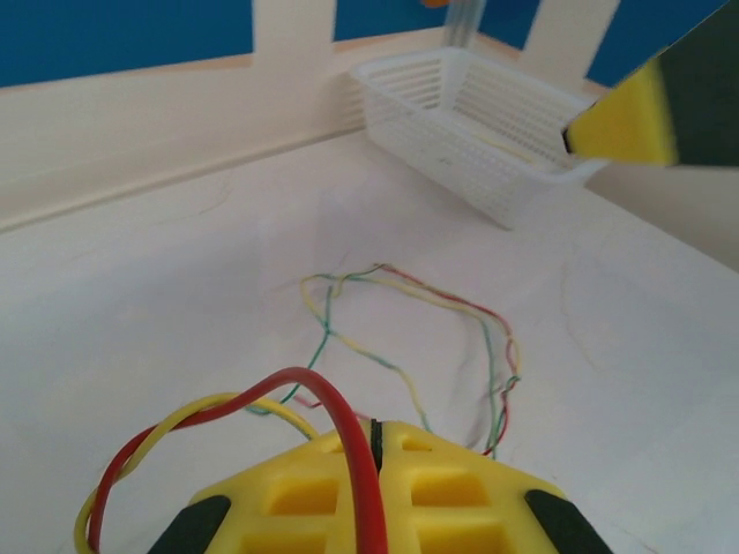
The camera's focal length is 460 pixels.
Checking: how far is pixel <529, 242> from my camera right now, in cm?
Approximately 56.6 cm.
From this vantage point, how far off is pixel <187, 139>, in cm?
Approximately 56.3 cm.
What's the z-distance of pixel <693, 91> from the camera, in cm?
Approximately 14.6 cm.
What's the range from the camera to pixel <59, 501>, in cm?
Approximately 29.1 cm.
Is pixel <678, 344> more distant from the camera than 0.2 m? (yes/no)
Yes.
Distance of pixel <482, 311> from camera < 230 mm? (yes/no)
No.
